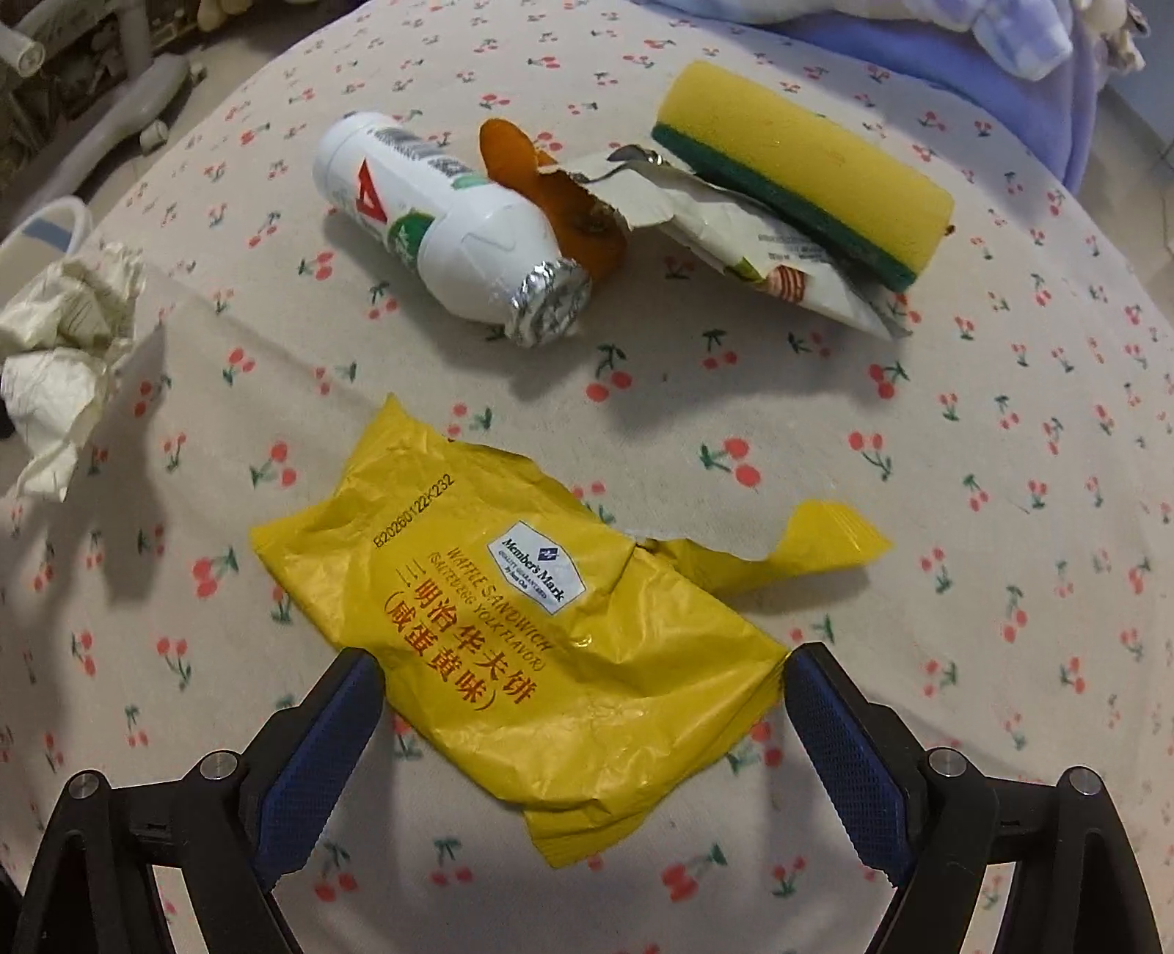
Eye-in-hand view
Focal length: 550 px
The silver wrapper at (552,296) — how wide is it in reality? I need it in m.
0.025 m
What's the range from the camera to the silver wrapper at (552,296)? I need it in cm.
12.7 cm
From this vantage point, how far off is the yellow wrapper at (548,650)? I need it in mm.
114 mm
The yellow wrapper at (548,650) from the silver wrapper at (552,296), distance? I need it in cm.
8.3 cm
